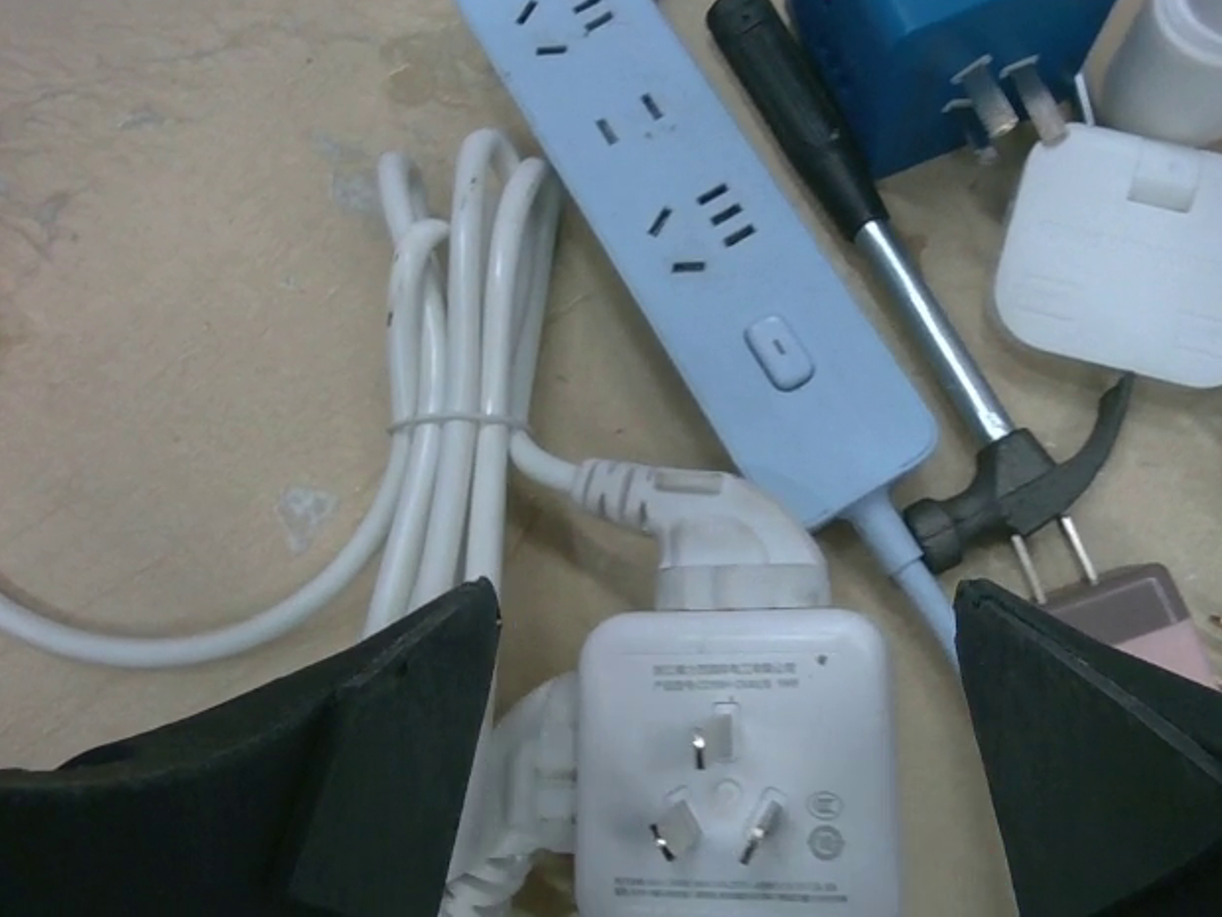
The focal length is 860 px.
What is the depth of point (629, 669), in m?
0.151
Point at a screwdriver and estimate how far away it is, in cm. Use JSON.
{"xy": [874, 247], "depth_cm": 21.6}
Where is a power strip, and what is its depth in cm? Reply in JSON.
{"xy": [675, 190], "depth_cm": 20.4}
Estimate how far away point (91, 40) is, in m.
0.256
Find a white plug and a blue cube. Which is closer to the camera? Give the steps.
White plug: at (722, 539), depth ≈ 16.5 cm
Blue cube: at (952, 52), depth ≈ 18.6 cm
Depths: 16.5 < 18.6
Closer: white plug
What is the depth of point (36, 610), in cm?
22.2
